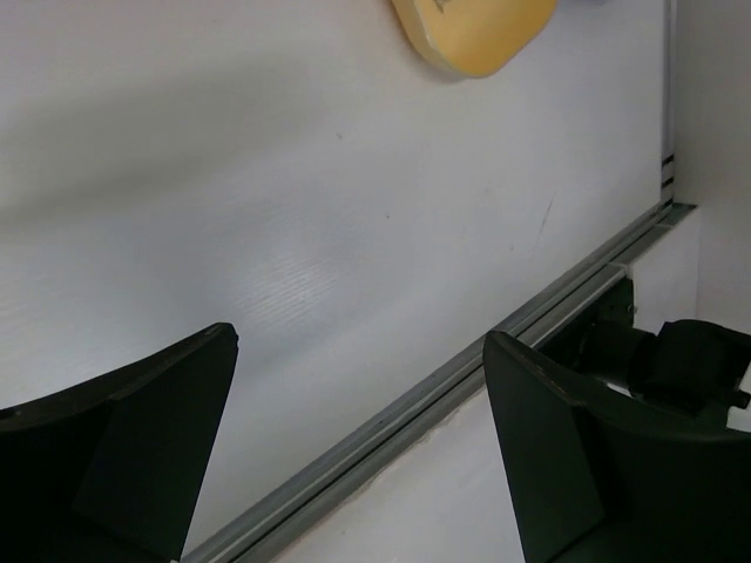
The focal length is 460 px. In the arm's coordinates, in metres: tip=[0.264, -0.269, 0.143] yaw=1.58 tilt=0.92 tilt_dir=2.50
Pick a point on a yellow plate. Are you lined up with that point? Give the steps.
Yellow plate: at (471, 38)
Going straight down, the gripper lands at: (220, 279)
Gap right in the image ≈ 0.178 m
Gap up in the image ≈ 0.151 m
Image right, in the arm's axes = (cos(yaw), sin(yaw)) = (cos(1.58), sin(1.58)) = (-0.009, 1.000)
Image up, in the arm's axes = (-sin(yaw), cos(yaw)) = (-1.000, -0.009)
Move = gap right * image right + gap up * image up = 0.178 * (-0.009, 1.000) + 0.151 * (-1.000, -0.009) = (-0.153, 0.177) m
New position = tip + move = (0.264, -0.269) + (-0.153, 0.177) = (0.111, -0.092) m
Length of the move = sqrt((-0.153)^2 + 0.177^2) = 0.234 m
Lined up (within 0.02 m)? 0.234 >= 0.02, so no
